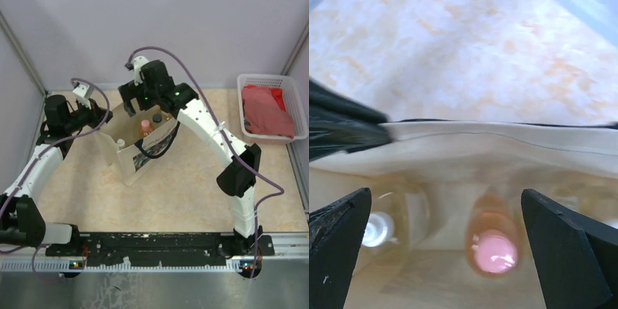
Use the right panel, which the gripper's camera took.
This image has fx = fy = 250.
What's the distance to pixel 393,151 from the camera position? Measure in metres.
0.198 metres
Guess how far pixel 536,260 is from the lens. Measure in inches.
5.0 inches
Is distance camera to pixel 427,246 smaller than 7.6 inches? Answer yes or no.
no
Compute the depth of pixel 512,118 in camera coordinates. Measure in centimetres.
41.5 centimetres
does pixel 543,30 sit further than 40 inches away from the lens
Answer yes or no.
no
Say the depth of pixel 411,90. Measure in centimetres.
43.0 centimetres
